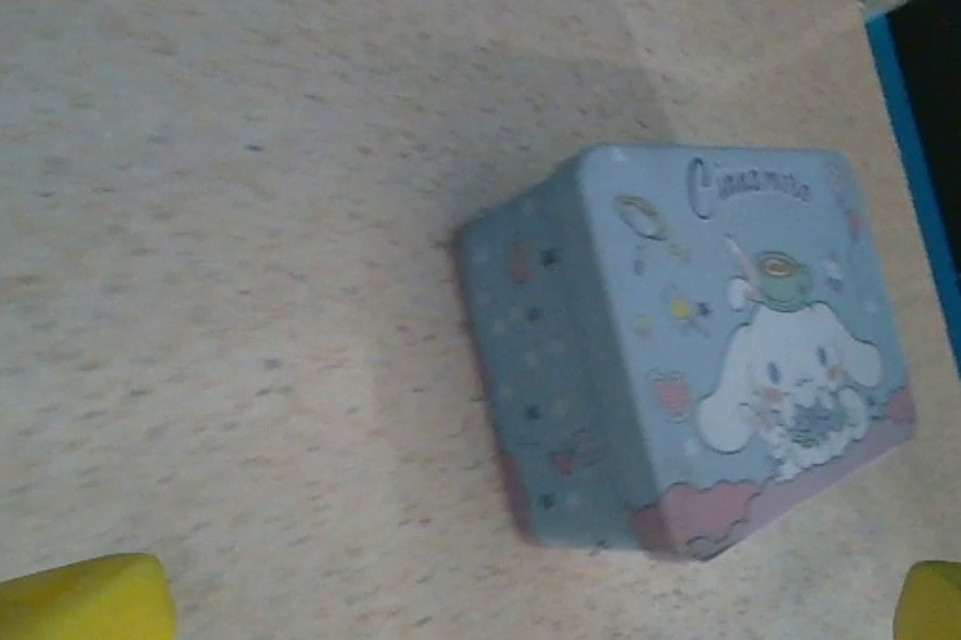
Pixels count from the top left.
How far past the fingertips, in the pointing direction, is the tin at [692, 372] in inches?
5.1 inches from the fingertips.

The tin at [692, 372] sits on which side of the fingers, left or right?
From what I can see, right.

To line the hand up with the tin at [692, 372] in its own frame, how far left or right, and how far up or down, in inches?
Go 1.9 inches to the right and 1.7 inches down.

